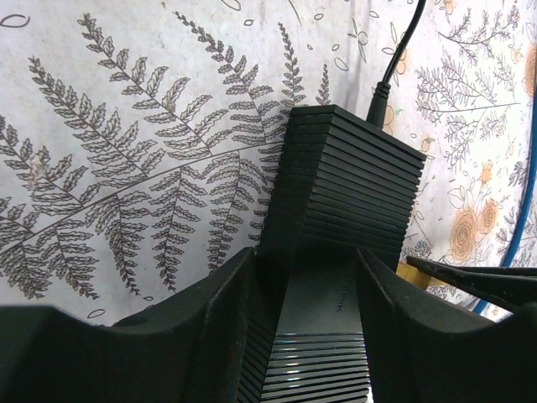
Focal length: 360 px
The thin black power lead seen at [378, 102], left or right of the fingertips, and how much, in centimetres?
3.4cm to the right

What's the approach distance from the fingertips to the thin black power lead seen at [378, 102], in centimetres?
6.4cm

